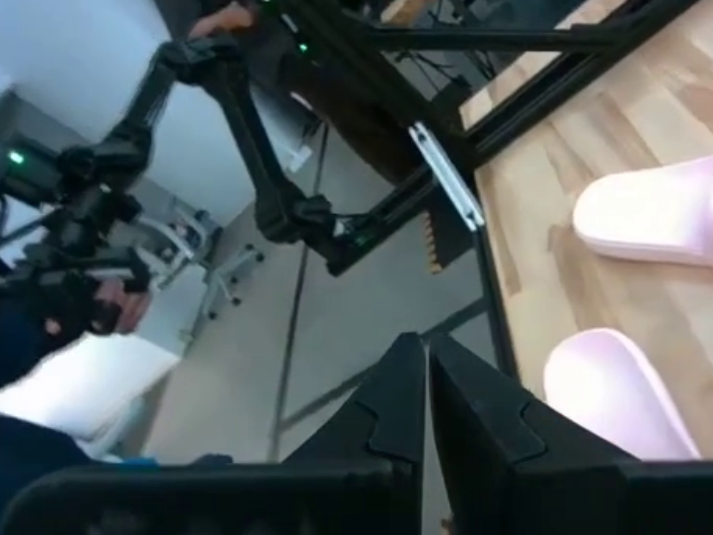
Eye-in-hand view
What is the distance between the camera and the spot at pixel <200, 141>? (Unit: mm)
Approx. 4524 mm
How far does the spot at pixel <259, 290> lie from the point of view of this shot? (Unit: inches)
Approx. 143.3 in
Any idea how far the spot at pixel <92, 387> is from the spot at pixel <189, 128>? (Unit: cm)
Approx. 221.6 cm
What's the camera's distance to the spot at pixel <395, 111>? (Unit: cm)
Approx. 63.1 cm
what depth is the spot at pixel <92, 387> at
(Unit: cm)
Approx. 379.8 cm
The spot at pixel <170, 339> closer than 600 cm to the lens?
Yes
